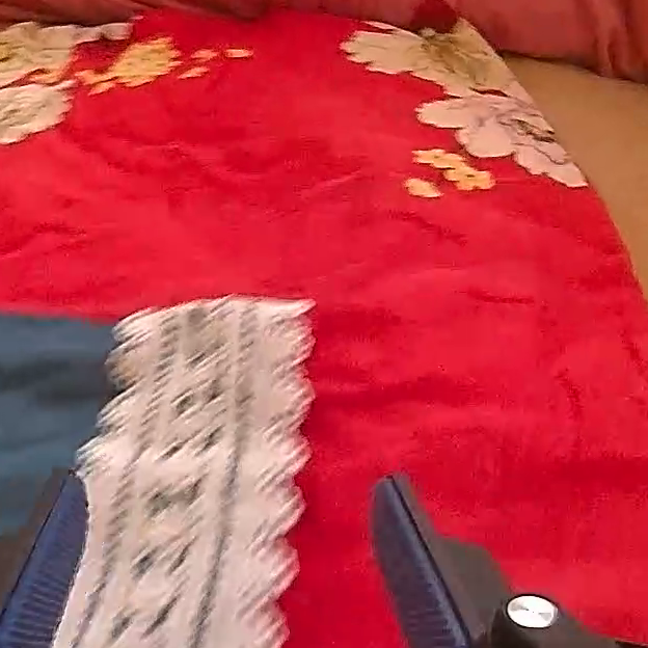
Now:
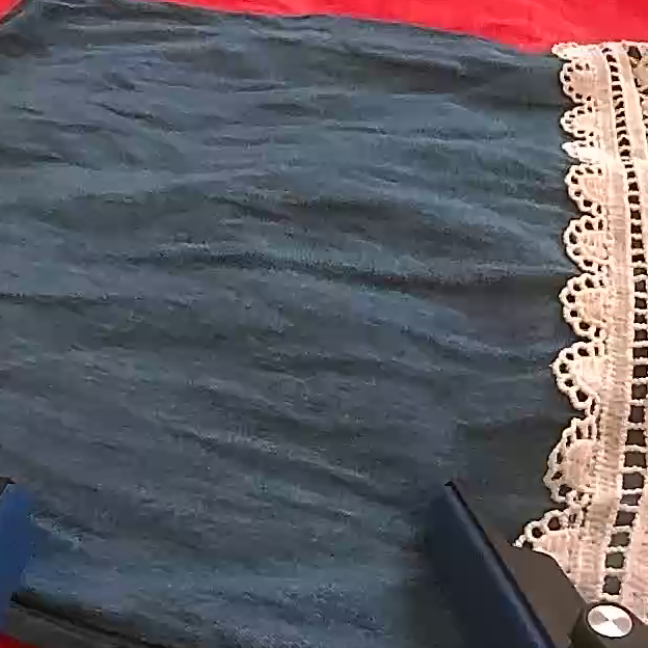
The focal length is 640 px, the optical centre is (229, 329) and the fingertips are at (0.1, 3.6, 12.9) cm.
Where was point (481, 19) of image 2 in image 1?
[106, 272]
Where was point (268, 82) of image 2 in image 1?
out of view
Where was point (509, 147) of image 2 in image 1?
[28, 458]
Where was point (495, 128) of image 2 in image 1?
[37, 432]
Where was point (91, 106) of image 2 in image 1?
out of view
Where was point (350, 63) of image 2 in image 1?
out of view
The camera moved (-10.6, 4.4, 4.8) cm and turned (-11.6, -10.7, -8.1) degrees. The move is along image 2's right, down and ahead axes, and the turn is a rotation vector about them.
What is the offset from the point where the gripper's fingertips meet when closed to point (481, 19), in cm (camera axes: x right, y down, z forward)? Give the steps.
Match in image 1: (106, 272)
Lens distortion: too large to triangulate
Depth: about 24.3 cm
Right of the camera: about 11.1 cm
Down from the camera: about -13.7 cm
From the fingertips = (right, down, depth) - fingertips = (11.1, -13.7, 24.3) - (0.1, 3.6, 12.9) = (11.0, -17.3, 11.4) cm
If I closed now, would that point be between the fingertips? no
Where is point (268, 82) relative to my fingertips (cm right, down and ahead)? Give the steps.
Match in image 1: out of view, so can't triangulate
Depth: about 20.6 cm
Right of the camera: about 1.3 cm
Down from the camera: about -8.4 cm
From the fingertips = (right, down, depth) - fingertips = (1.3, -8.4, 20.6) - (0.1, 3.6, 12.9) = (1.2, -12.0, 7.7) cm
If I closed now, would that point be between the fingertips? no
